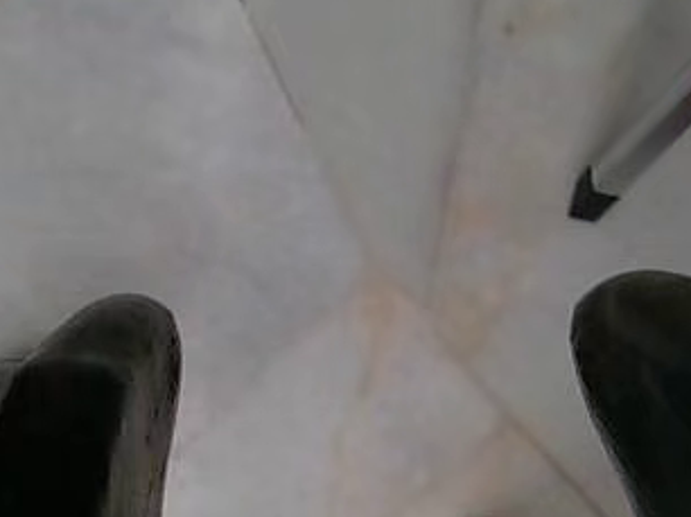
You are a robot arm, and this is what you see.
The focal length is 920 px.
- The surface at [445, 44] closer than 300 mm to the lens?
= no
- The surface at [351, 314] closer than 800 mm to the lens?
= yes
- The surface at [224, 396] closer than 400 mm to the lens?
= no
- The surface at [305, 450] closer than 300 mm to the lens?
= no
